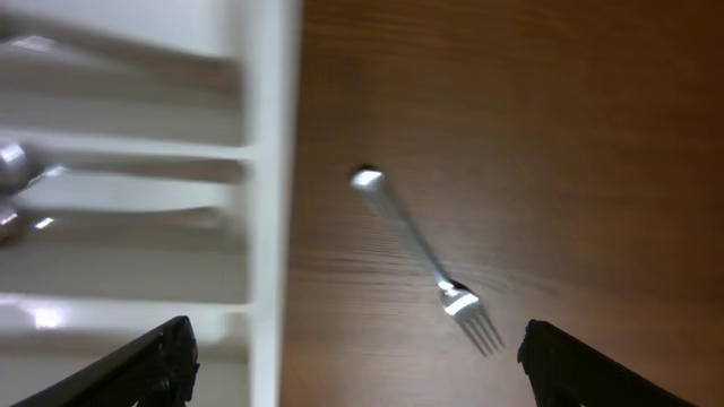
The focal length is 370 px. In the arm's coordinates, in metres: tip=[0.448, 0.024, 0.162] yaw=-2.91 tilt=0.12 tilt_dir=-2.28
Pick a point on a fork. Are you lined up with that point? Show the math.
Fork: at (464, 306)
Spot straight below the gripper: (336, 167)
Offset right in the image ≈ 0.104 m
Offset up in the image ≈ -0.123 m
Image right, in the arm's axes = (cos(yaw), sin(yaw)) = (cos(-2.91), sin(-2.91)) = (-0.973, -0.230)
Image up, in the arm's axes = (-sin(yaw), cos(yaw)) = (0.230, -0.973)
Move = offset right × image right + offset up × image up = 0.104 × (-0.973, -0.230) + (-0.123) × (0.230, -0.973) = (-0.129, 0.096) m
New position = tip + move = (0.448, 0.024) + (-0.129, 0.096) = (0.319, 0.120) m
Distance to move = √((-0.129)² + 0.096²) = 0.161 m
Lined up (within 0.02 m)? 0.161 ≥ 0.02, so no
